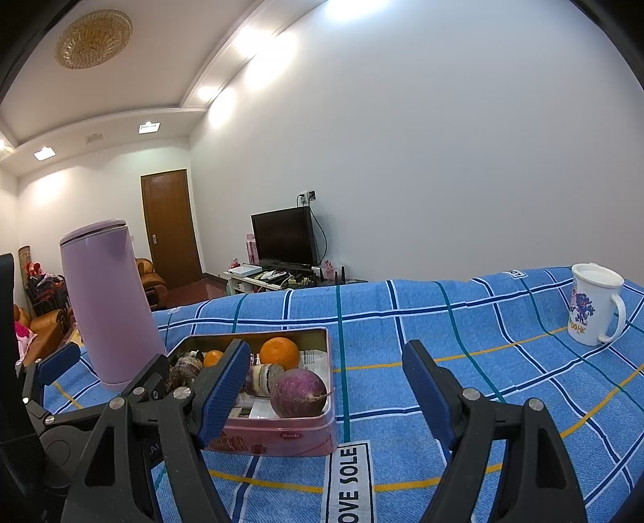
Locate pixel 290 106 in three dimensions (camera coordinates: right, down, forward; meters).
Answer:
(-0.297, -1.448, 1.718)

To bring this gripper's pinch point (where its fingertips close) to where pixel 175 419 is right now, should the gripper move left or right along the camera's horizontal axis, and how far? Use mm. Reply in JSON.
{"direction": "left", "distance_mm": 52}

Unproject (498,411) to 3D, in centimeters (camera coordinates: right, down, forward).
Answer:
(6.5, 5.1, 6.6)

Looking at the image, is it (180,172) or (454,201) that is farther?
(180,172)

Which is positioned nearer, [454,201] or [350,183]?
[454,201]

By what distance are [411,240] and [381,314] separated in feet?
3.784

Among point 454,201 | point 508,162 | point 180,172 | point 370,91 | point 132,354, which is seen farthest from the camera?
point 180,172

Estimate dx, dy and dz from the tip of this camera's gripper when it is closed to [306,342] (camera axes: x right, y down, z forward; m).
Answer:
(-0.025, 0.045, 0.177)

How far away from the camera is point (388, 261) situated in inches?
59.99

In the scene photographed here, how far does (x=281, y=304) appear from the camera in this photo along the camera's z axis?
0.370m

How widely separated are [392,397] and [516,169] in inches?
47.77

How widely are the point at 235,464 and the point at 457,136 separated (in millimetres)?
1429

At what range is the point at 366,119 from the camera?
1318mm

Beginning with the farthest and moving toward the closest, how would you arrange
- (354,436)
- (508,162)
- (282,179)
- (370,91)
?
1. (282,179)
2. (370,91)
3. (508,162)
4. (354,436)

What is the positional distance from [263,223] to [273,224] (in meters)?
0.147

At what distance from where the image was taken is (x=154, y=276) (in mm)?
2816

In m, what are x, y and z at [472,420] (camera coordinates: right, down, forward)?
(0.050, 0.049, 0.063)

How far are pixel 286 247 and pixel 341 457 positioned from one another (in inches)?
75.07

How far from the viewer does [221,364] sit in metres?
0.098

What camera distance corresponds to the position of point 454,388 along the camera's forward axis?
0.080 metres

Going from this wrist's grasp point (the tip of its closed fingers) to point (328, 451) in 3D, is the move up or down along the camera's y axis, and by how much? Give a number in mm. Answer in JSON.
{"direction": "down", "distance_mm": 106}

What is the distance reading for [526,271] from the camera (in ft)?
1.085

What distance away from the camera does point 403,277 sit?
147.8 cm

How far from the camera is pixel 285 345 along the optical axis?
0.905 feet

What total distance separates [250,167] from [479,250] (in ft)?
7.377

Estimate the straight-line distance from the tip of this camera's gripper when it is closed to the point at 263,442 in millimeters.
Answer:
113

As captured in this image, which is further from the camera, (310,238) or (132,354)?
(310,238)
